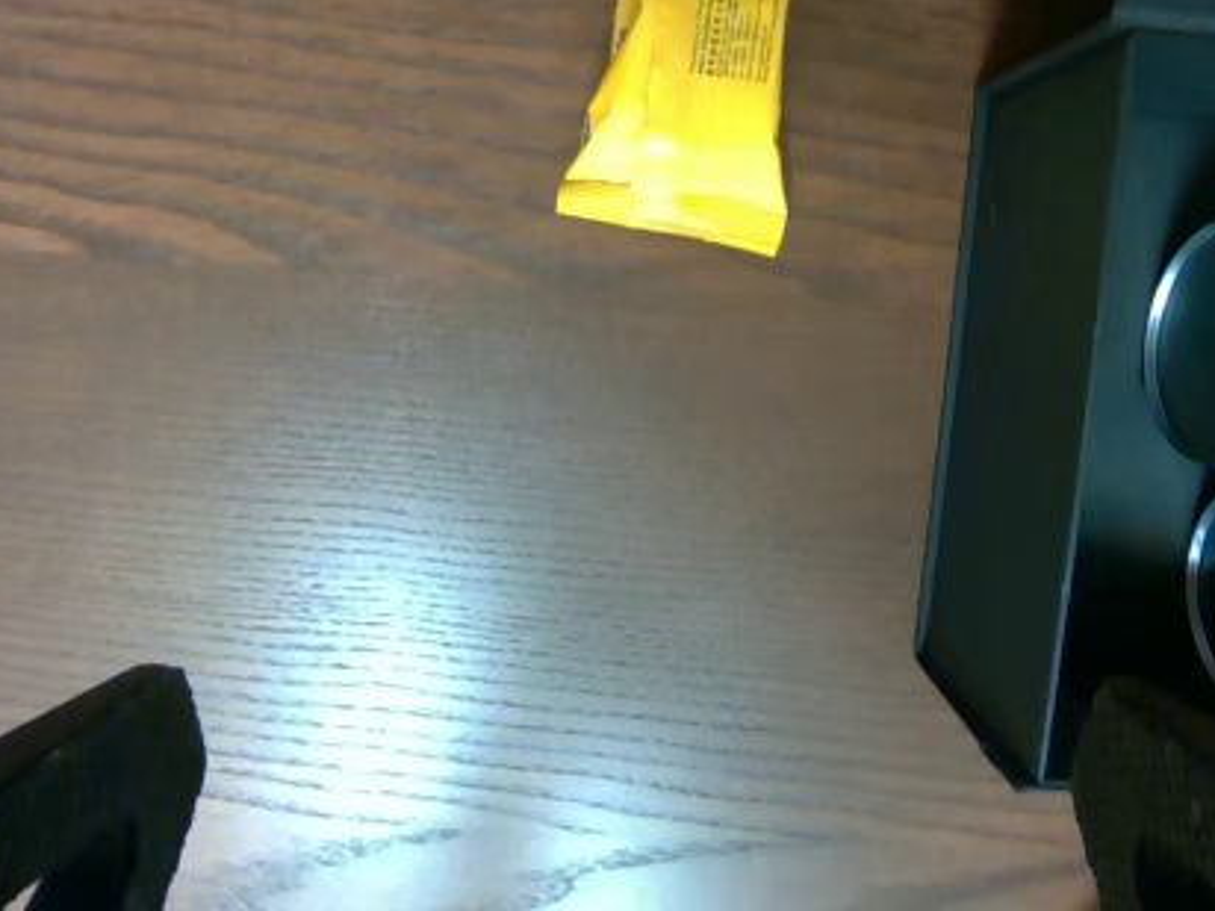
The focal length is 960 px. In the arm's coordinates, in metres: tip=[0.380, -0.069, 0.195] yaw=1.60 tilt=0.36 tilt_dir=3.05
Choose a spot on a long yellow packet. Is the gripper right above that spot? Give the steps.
Long yellow packet: pixel (673, 172)
Where the gripper would land: (598, 426)
Offset right in the image ≈ 0.019 m
Offset up in the image ≈ 0.074 m
Image right, in the arm's axes = (cos(yaw), sin(yaw)) = (cos(1.60), sin(1.60)) = (-0.029, 1.000)
Image up, in the arm's axes = (-sin(yaw), cos(yaw)) = (-1.000, -0.029)
Move = offset right * image right + offset up * image up = 0.019 * (-0.029, 1.000) + 0.074 * (-1.000, -0.029) = (-0.075, 0.017) m
New position = tip + move = (0.380, -0.069) + (-0.075, 0.017) = (0.305, -0.052) m
Distance to move = sqrt((-0.075)^2 + 0.017^2) = 0.077 m
Lined up (within 0.02 m)? 0.077 >= 0.02, so no
